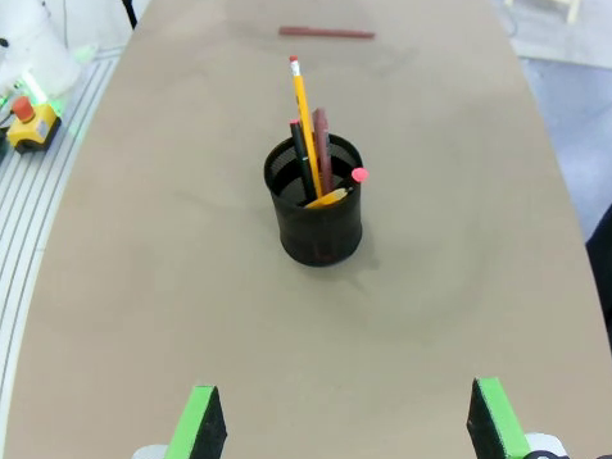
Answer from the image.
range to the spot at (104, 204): 516 mm.
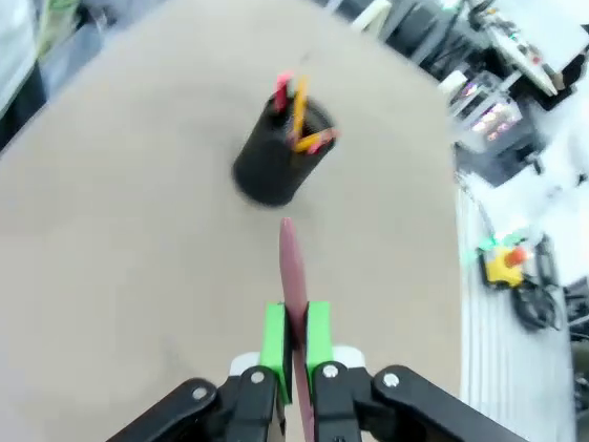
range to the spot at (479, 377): 620 mm.
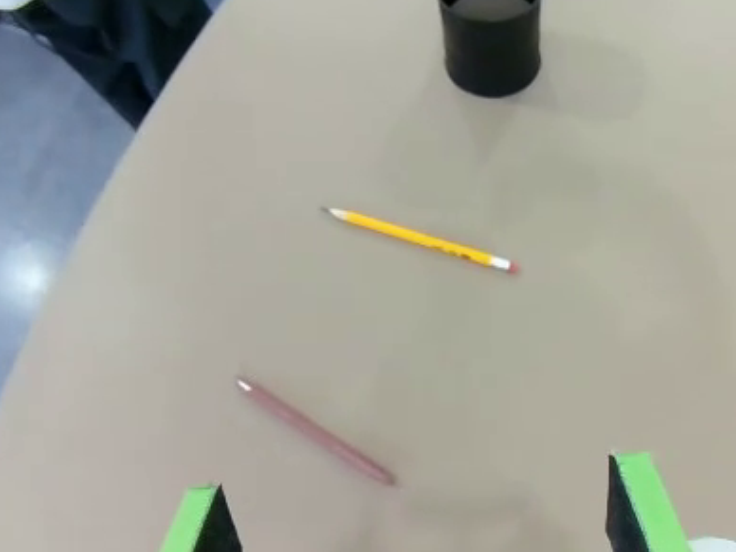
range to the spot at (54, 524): 505 mm.
